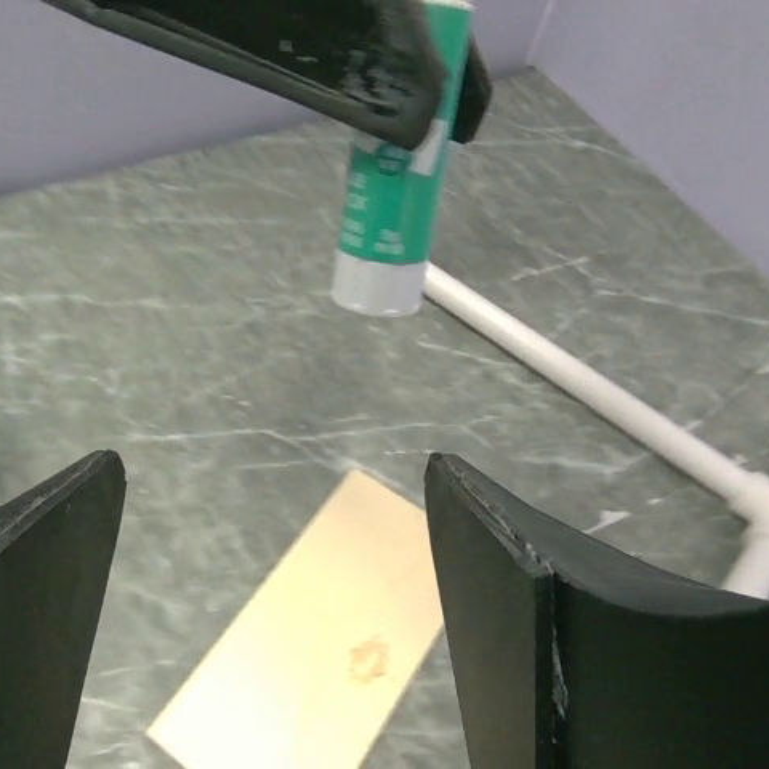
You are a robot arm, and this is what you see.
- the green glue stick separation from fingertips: 0.064 meters
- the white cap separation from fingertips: 0.044 meters
